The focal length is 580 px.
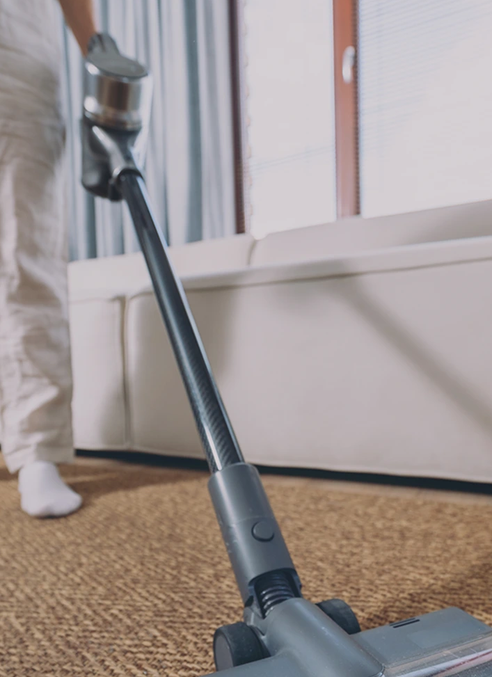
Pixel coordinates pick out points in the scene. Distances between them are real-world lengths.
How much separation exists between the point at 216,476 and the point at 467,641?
199 mm

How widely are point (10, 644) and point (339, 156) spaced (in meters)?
2.56

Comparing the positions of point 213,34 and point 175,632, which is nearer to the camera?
point 175,632

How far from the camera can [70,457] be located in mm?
1009

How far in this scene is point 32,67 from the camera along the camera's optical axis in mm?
998

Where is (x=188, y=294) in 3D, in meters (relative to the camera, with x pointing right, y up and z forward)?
(-0.11, 0.09, 1.18)

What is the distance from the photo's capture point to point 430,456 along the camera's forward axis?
36.4 inches

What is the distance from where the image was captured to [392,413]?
954 millimetres

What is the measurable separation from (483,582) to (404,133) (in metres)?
2.40

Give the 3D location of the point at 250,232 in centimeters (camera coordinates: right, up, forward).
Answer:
(2, 53, 294)

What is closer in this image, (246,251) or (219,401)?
(219,401)

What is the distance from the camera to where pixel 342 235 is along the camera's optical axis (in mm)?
1851

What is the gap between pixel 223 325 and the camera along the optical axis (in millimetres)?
1139

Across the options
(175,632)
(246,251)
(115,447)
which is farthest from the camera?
(246,251)

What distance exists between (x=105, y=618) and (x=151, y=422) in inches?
29.9

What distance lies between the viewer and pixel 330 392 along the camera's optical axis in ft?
3.32

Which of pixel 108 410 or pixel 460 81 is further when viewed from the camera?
pixel 460 81

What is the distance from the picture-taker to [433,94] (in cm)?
253

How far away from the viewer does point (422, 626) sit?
33 cm

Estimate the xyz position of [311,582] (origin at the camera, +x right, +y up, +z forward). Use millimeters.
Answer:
(63, -236, 552)

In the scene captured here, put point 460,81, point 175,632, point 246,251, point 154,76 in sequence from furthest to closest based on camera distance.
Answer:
point 154,76 → point 460,81 → point 246,251 → point 175,632

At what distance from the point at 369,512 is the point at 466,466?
0.20m

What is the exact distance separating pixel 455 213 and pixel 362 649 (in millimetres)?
1505
